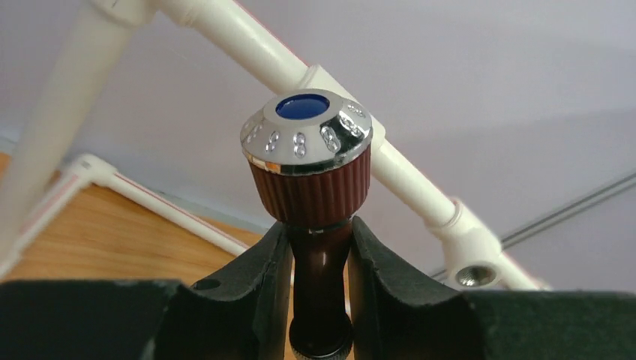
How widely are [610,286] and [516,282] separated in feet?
2.464

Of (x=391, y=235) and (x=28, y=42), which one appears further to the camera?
(x=391, y=235)

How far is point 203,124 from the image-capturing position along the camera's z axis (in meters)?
0.472

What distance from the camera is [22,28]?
0.341m

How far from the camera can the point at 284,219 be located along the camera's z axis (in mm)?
110

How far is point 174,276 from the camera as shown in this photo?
1.547 ft

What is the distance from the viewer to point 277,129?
99mm

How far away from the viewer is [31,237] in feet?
1.241

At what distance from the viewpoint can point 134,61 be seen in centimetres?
38.7

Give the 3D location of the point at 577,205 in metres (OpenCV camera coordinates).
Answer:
(0.664, 0.057, 0.839)

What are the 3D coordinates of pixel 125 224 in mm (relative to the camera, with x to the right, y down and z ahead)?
(-288, 60, 467)

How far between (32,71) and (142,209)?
0.220 meters

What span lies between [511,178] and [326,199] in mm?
734

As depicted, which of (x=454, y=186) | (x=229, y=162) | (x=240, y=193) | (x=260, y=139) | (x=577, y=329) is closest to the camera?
(x=577, y=329)

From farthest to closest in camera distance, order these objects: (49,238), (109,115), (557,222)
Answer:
(557,222) → (109,115) → (49,238)

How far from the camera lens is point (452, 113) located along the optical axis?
0.538 m

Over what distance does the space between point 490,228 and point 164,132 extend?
808 mm

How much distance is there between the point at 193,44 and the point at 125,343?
42.0cm

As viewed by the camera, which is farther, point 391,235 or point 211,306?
point 391,235

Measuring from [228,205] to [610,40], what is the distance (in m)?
0.677

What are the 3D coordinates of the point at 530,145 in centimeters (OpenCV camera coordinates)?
(41.2, -7.4, 63.9)

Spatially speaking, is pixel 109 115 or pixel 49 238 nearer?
pixel 49 238

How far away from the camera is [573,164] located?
0.712 m
